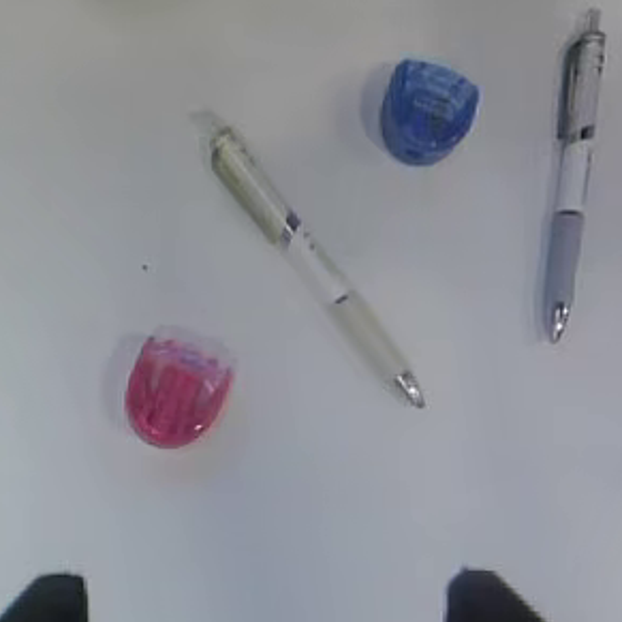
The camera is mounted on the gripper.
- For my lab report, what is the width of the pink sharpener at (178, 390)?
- 39 mm.
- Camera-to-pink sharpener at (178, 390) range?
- 400 mm.
